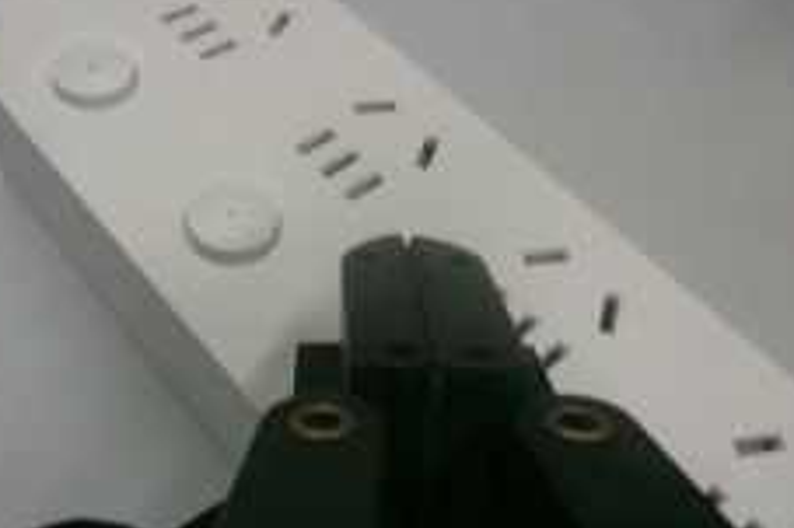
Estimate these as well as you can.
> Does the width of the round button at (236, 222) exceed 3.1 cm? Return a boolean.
false
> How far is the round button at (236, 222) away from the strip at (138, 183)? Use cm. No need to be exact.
2 cm or so.
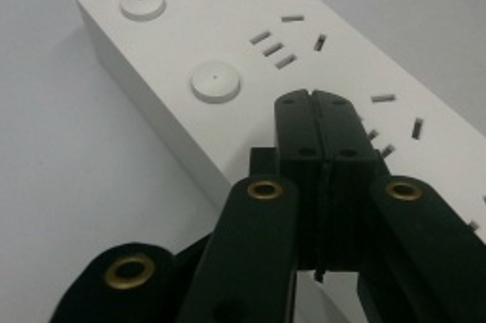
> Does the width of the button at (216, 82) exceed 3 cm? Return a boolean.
false
